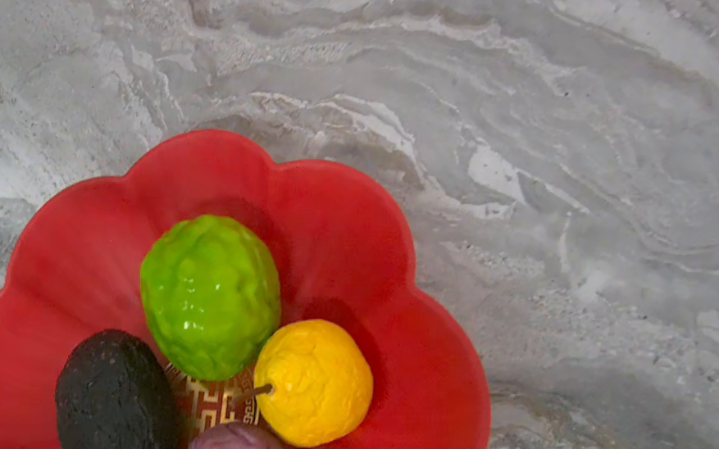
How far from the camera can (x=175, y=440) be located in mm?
242

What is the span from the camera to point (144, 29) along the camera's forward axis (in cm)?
40.1

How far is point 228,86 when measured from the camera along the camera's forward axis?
1.211 ft

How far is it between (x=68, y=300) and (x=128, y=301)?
3.5 centimetres

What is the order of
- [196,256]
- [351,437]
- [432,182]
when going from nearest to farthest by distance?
[196,256] < [351,437] < [432,182]

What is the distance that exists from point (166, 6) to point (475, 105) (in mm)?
241

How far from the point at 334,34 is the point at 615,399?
0.817ft

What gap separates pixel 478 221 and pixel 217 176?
0.137 meters

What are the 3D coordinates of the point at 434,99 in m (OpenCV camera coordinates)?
(0.038, -0.068, 0.349)

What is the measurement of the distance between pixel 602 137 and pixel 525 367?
124 mm

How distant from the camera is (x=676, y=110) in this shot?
0.335 metres

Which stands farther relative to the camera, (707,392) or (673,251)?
(673,251)

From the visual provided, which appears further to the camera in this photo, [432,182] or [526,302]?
[432,182]

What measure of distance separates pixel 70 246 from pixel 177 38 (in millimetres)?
181

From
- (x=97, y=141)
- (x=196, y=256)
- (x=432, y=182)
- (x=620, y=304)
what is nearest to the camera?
(x=196, y=256)

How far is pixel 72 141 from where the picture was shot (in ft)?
1.184

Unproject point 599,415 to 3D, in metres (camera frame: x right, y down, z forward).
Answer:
(0.096, 0.077, 0.272)

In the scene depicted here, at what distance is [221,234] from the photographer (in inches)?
9.64

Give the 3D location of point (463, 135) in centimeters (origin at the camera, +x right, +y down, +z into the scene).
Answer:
(5.2, -4.6, 33.8)

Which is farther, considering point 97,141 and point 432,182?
point 97,141

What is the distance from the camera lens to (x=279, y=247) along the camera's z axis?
294 mm

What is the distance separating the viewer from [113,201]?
0.286 meters

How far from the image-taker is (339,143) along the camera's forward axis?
1.123 ft
